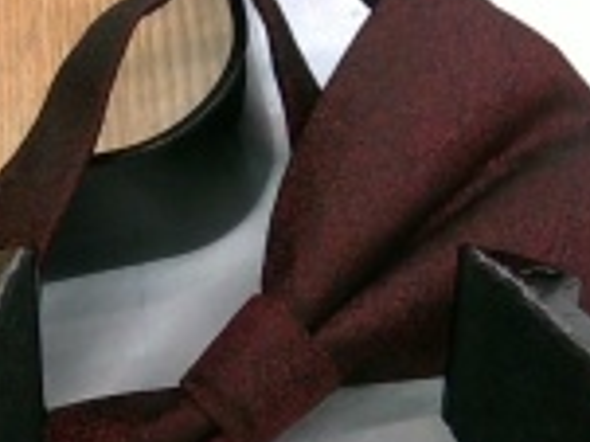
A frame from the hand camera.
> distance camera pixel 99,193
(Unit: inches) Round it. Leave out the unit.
5
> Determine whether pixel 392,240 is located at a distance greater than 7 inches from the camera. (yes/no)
No.
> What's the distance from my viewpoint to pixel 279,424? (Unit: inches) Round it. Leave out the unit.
4
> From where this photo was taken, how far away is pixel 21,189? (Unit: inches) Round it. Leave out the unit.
4
